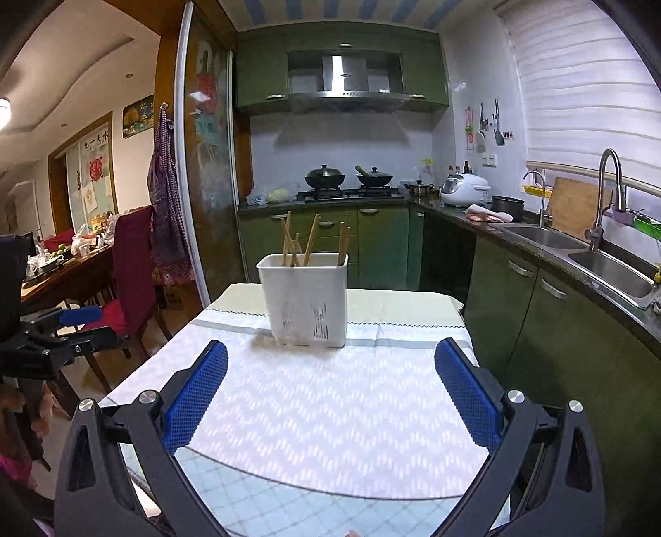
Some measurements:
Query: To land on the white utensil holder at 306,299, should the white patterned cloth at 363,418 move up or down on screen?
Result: up
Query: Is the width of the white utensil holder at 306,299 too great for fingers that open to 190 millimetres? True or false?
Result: false
